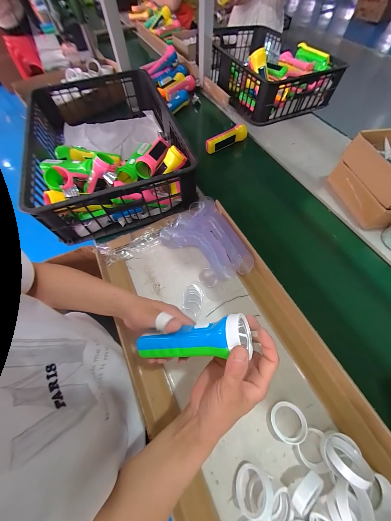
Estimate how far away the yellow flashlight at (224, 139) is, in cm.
67.2
